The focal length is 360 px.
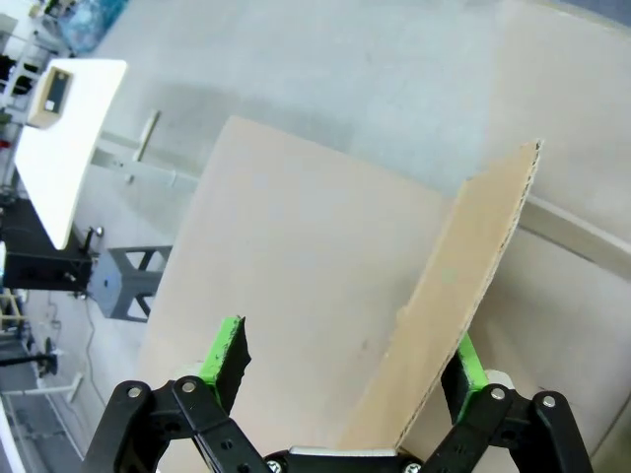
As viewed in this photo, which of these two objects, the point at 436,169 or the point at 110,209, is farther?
the point at 110,209

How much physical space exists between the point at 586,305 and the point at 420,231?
178mm

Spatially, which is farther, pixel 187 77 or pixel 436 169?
pixel 187 77

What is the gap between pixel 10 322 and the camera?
8.368ft

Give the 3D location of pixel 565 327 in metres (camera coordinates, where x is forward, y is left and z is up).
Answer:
(0.259, -0.224, -0.077)

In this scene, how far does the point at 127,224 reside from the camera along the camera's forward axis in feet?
6.425

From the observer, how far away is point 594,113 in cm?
27.0

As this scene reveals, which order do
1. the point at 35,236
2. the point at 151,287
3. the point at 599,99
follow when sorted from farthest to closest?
the point at 35,236, the point at 151,287, the point at 599,99

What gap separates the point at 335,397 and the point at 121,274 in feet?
4.140

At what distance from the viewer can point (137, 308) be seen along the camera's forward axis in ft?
5.920

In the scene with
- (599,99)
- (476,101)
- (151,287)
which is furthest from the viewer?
(151,287)

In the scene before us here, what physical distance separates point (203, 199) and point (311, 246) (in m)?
0.191

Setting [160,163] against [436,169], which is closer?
[436,169]

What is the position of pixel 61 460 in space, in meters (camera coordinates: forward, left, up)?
(2.157, 2.269, -1.953)

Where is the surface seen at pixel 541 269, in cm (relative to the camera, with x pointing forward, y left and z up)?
(27.7, -20.3, -2.5)

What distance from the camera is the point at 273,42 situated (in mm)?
1577

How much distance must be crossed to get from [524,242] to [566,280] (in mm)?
54

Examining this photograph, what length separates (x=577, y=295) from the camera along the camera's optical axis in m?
0.257

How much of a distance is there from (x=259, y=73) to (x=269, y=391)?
1569 millimetres

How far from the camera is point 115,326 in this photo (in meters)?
1.913

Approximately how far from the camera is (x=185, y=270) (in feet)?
1.610

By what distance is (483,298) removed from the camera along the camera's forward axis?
0.994 feet

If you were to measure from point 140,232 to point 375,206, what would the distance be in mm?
1852
